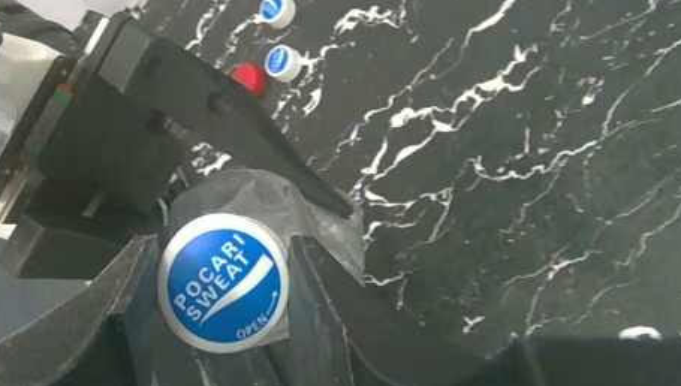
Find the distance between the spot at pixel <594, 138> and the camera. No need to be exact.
About 44 cm
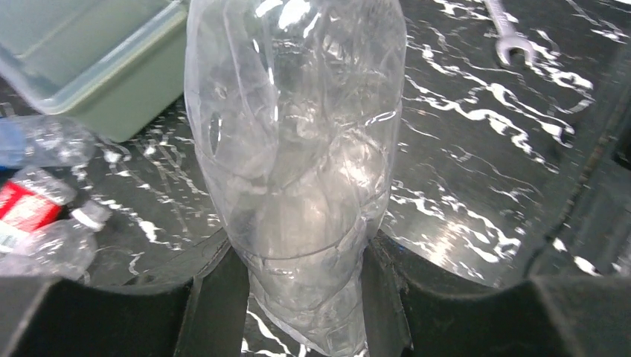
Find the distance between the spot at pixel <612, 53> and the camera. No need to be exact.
About 41 cm
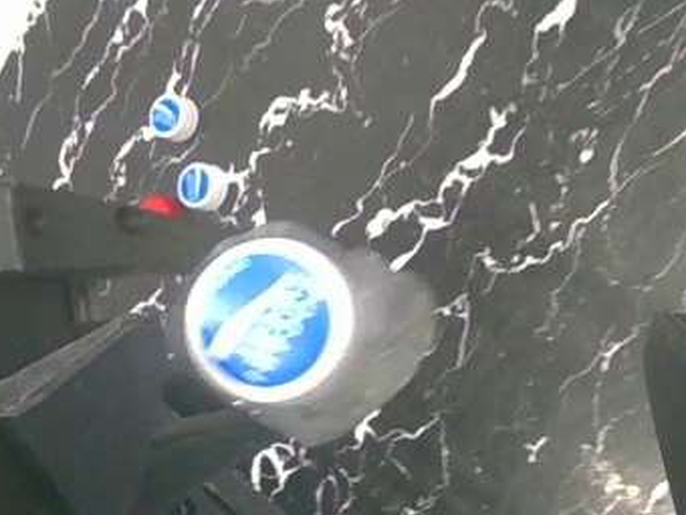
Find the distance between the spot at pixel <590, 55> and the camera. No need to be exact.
About 48 cm
